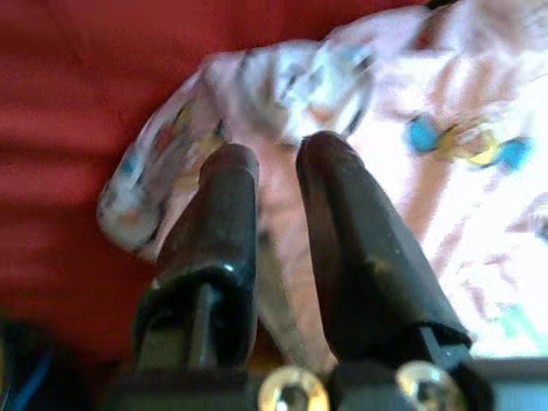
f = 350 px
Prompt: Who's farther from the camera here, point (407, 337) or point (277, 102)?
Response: Comparing how far point (407, 337) and point (277, 102) are from the camera, the farther is point (277, 102).

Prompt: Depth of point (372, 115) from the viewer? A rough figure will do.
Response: Relative to the camera, point (372, 115) sits at a depth of 0.38 metres.

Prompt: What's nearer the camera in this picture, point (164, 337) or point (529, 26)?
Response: When point (164, 337) and point (529, 26) are compared by distance to the camera, the closer is point (164, 337).

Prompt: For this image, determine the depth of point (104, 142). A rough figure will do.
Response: The depth of point (104, 142) is 0.41 metres.

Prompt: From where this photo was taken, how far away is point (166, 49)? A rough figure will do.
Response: Along the camera's viewing axis, point (166, 49) is 0.37 metres out.

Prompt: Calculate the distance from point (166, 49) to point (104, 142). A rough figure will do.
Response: The direct distance between point (166, 49) and point (104, 142) works out to 0.13 metres.

